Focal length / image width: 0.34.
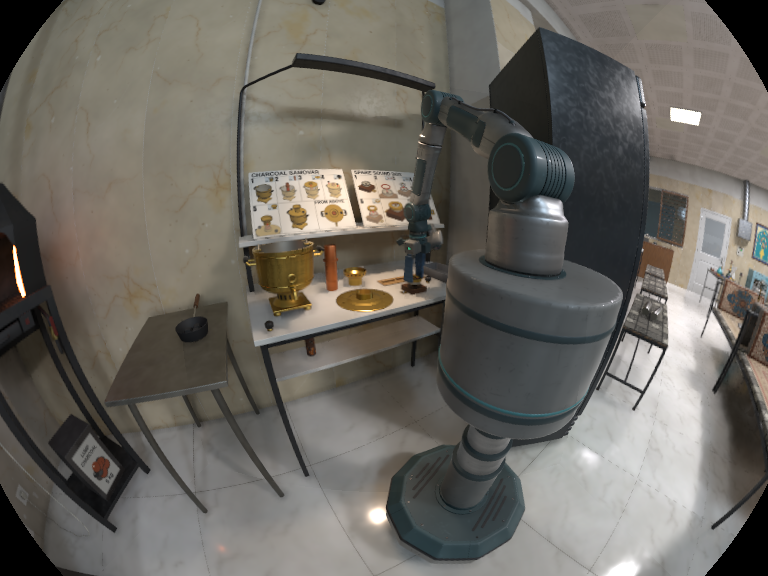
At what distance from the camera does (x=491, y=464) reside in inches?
20.73

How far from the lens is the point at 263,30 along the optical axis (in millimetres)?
681

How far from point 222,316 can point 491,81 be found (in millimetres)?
1762

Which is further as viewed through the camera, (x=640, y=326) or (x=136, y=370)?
(x=640, y=326)

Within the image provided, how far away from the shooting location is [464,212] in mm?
1461

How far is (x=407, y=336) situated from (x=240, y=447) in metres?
1.082

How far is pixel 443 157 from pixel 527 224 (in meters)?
1.286

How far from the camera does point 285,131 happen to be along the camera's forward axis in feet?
3.112

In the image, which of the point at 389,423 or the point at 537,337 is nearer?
the point at 537,337

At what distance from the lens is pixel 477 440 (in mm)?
536

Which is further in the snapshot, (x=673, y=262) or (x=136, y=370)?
(x=673, y=262)

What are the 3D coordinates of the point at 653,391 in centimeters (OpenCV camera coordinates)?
(208.0, 79.9, 110.3)

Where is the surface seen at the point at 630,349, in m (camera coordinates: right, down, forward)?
(2.387, 0.596, 1.658)

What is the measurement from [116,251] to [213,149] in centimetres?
62.6

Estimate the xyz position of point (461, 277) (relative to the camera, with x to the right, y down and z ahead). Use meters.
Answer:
(0.118, -0.016, 0.383)

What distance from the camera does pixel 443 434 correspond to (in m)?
1.176

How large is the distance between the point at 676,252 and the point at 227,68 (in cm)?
838.9

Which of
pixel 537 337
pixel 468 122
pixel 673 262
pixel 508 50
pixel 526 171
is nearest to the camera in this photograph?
pixel 537 337

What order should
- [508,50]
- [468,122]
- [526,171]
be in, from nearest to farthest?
[526,171]
[468,122]
[508,50]

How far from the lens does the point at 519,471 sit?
0.893 meters

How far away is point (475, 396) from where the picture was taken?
38.3 cm

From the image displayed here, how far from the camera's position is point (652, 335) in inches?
37.96

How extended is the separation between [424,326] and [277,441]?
1033 mm
